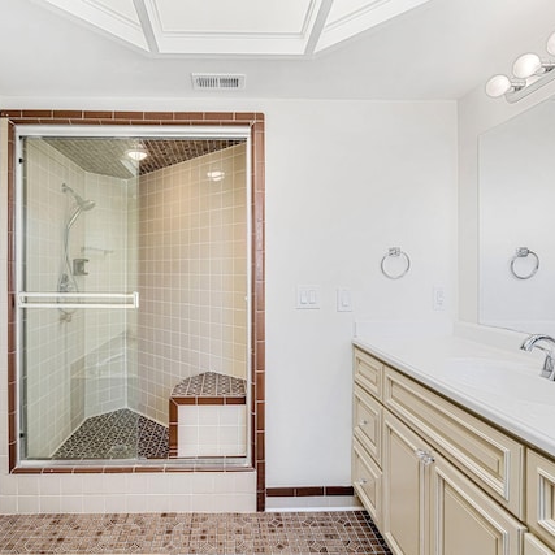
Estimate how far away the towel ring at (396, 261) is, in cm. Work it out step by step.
Edge pixels: (394, 246), (394, 280)
Real size ≈ 18.1 cm
Apparent size = 280 − 246 = 34 px
Focal length ≈ 400 px
Distance from the camera = focal length × real size / apparent size = 400 × 18.1 / 34 = 212.9 cm
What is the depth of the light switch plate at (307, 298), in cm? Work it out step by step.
Edge pixels: (307, 284), (307, 309)
Real size ≈ 13.2 cm
Apparent size = 309 − 284 = 25 px
Distance from the camera = focal length × real size / apparent size = 400 × 13.2 / 25 = 211.2 cm
